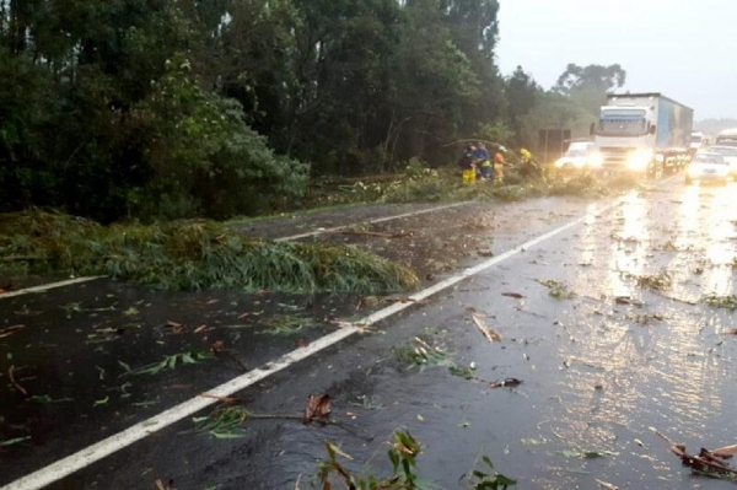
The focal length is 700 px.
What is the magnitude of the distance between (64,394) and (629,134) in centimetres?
3239

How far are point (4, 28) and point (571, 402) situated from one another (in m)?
14.9

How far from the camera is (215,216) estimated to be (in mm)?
19406

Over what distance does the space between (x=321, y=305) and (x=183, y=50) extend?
1427cm

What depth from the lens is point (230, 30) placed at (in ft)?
73.8

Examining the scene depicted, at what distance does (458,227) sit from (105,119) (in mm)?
8560

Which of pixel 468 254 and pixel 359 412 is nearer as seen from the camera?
pixel 359 412

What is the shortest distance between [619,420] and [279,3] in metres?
20.5

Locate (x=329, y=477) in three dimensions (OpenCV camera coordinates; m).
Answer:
(-0.21, 1.25, 3.79)

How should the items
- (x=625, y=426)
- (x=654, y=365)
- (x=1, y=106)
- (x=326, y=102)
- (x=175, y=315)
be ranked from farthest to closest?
(x=326, y=102)
(x=1, y=106)
(x=175, y=315)
(x=654, y=365)
(x=625, y=426)

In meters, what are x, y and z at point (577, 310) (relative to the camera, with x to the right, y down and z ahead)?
(2.34, 0.73, 7.85)

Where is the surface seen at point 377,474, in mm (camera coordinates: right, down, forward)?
(50, 1253, 3828)

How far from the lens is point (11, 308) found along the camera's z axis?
7.06 metres

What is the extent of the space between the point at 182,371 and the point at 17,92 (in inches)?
430

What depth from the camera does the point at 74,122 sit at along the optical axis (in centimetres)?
1650

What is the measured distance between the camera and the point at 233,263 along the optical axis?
8562 mm

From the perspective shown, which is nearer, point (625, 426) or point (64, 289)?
point (625, 426)

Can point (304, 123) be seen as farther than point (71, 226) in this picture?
Yes

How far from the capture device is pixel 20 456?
12.9 ft

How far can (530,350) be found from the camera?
20.5 ft

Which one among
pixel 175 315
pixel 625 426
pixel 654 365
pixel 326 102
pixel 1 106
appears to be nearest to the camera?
pixel 625 426

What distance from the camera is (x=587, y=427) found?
4.54m

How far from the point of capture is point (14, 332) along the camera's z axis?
629 centimetres
